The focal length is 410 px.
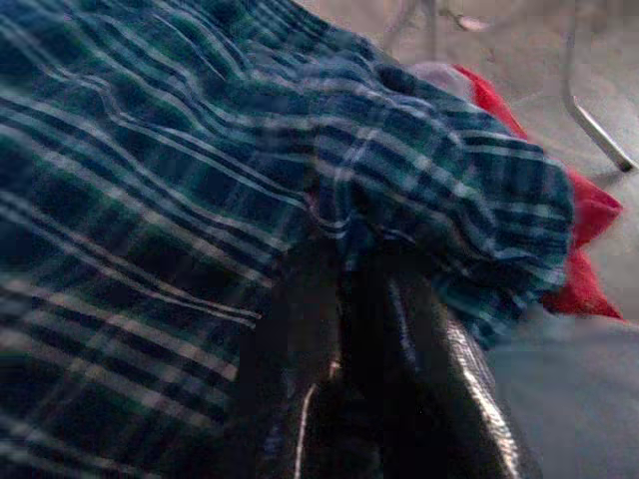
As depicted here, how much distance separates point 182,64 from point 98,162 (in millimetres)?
52

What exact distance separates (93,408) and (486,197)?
93 mm

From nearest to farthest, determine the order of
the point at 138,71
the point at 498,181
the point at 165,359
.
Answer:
the point at 165,359 → the point at 498,181 → the point at 138,71

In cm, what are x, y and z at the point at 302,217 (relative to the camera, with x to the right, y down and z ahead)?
(-0.5, -0.5, 10.1)

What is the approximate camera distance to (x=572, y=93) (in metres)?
0.90

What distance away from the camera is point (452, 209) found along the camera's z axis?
0.291 feet

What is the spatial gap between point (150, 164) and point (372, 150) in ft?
0.18

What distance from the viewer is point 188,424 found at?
75mm

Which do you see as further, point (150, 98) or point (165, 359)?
point (150, 98)

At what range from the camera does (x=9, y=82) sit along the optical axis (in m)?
0.11

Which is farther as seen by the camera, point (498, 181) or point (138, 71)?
point (138, 71)

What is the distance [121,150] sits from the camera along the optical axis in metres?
0.10

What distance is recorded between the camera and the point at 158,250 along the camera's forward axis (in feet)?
0.30

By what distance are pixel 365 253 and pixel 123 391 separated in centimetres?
5.4

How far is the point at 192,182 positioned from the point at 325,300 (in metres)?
0.05

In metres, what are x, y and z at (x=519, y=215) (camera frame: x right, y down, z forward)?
(0.047, -0.006, 0.097)

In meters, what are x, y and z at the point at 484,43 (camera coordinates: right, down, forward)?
(0.374, -0.454, 0.933)

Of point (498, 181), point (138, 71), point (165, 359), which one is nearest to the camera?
point (165, 359)

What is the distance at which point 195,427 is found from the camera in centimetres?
7.5

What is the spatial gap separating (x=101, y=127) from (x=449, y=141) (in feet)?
0.28

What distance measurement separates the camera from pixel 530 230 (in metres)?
0.10

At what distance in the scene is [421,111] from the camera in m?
0.10
